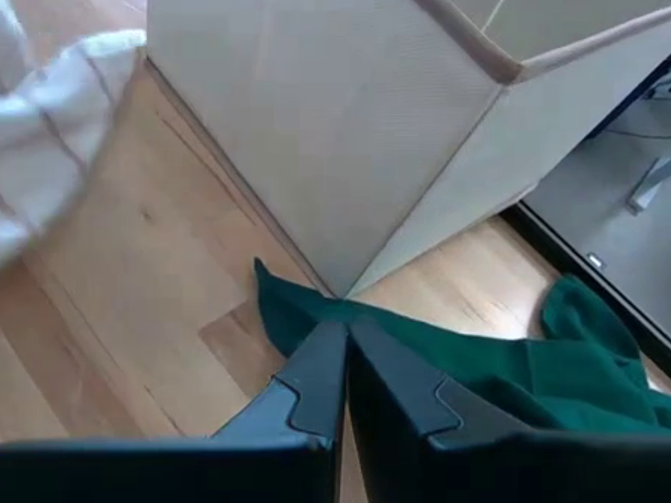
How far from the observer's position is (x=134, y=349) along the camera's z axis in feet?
0.89

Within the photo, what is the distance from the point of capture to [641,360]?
1.368ft

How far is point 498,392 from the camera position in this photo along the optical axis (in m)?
0.27

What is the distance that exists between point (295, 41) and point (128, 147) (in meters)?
0.17

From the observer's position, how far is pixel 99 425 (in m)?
0.24

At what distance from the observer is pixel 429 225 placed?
0.32m

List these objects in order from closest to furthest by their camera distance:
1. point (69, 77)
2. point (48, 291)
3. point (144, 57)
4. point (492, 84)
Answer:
point (492, 84)
point (48, 291)
point (69, 77)
point (144, 57)

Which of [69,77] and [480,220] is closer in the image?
[69,77]

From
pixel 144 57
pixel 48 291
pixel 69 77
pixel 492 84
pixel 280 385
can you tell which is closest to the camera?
pixel 280 385

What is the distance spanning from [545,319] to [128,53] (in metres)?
0.42

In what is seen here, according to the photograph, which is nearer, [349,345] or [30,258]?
[349,345]

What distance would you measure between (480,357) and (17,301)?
30.8cm

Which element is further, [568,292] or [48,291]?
[568,292]

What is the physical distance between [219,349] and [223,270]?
59 millimetres

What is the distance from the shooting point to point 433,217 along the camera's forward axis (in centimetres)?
30.1

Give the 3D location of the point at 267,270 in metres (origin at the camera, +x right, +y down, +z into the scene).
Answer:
(-0.047, 0.013, 0.329)

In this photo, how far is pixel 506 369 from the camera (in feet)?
1.19

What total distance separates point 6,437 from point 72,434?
29 millimetres

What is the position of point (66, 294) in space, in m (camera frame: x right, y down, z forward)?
(-0.159, 0.025, 0.273)

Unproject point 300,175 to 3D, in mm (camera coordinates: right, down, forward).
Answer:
(-23, -49, 314)

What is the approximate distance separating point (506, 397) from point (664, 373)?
251mm

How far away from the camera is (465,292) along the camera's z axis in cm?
40.8

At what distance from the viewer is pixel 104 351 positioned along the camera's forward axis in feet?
0.86
